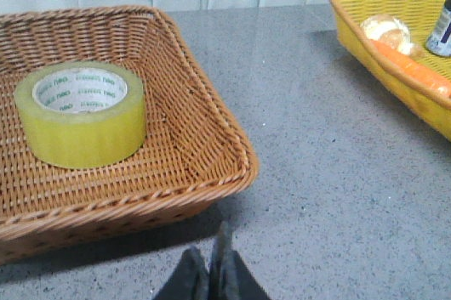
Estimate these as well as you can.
the tape at (x=84, y=95) how wide
[cm] 10.3 cm
how far away is the brown wicker basket at (x=13, y=207) from the camera in this shot
[cm] 33.7 cm
What's the length of the vector from the carrot at (x=431, y=76) to the tape at (x=84, y=95)? [cm] 37.9 cm
